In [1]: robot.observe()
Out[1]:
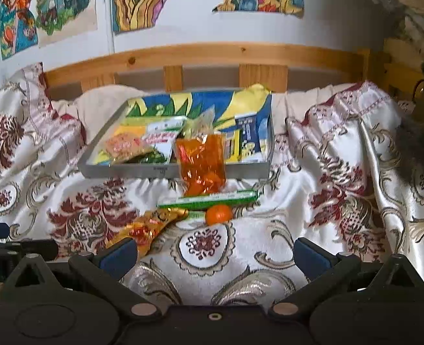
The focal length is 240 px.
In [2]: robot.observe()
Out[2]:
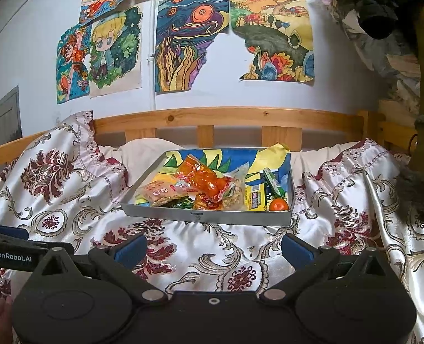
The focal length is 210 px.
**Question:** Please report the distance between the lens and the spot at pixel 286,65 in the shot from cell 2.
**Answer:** 0.566 m

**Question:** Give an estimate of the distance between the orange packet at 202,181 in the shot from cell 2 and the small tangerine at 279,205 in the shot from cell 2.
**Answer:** 0.155 m

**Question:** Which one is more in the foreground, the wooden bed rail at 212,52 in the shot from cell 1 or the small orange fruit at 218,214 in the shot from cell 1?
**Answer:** the small orange fruit

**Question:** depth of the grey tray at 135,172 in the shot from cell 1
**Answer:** 0.396 m

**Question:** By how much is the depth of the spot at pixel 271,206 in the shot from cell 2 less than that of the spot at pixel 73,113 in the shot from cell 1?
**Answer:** 0.186 m

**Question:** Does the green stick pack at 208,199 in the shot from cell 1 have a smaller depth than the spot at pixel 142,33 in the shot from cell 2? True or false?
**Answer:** true

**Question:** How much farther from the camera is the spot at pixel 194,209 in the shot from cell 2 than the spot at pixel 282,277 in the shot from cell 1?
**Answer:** 0.185 m

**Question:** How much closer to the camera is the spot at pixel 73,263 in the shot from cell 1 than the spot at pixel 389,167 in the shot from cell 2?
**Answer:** 0.222 m

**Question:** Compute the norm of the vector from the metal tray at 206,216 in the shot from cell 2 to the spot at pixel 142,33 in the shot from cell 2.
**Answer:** 0.681 m

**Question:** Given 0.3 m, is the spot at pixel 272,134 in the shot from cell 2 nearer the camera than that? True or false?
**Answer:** false

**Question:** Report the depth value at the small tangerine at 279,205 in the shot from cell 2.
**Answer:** 0.336 m

